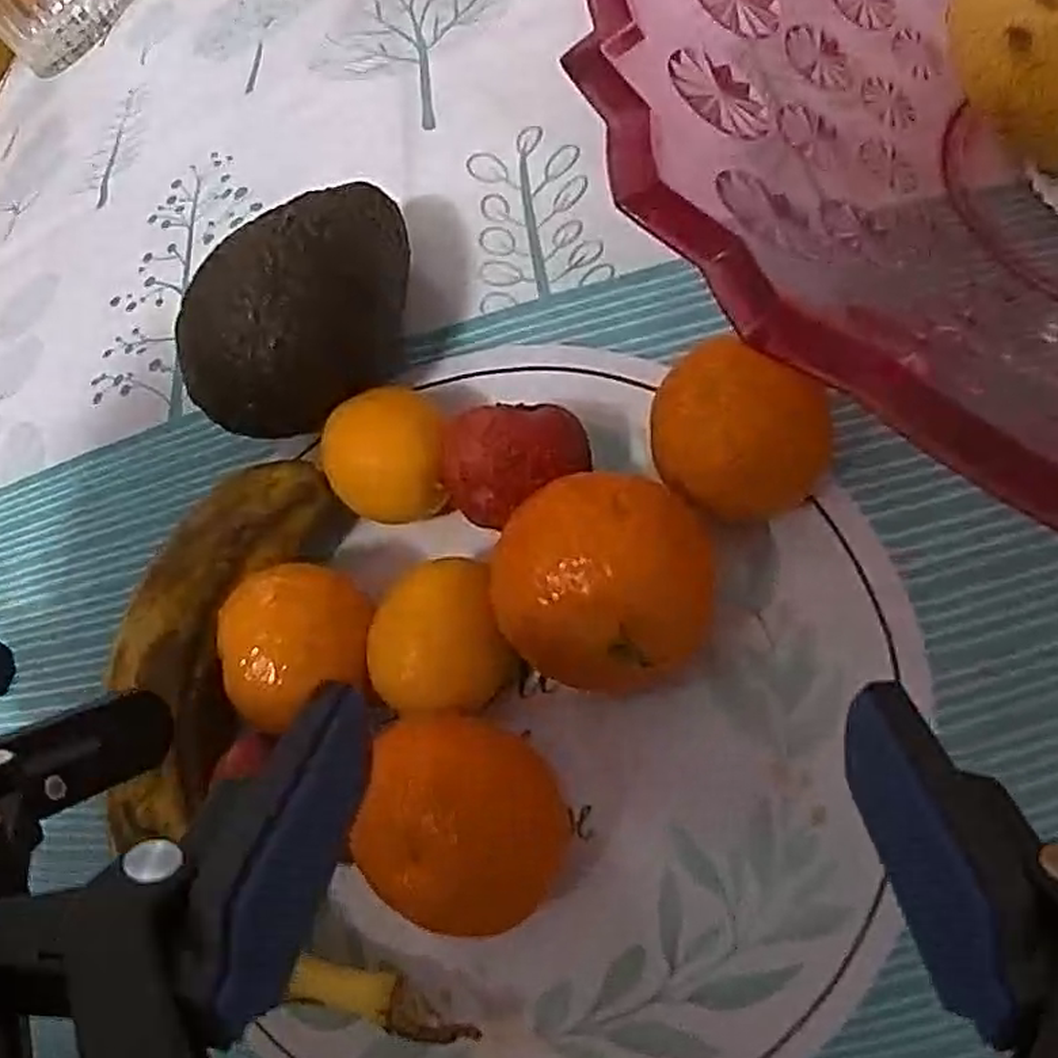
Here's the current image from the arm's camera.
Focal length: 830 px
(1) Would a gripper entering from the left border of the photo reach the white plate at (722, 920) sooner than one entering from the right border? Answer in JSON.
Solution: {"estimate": "no"}
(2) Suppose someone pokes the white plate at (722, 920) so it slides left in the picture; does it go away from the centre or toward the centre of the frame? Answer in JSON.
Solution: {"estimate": "toward the centre"}
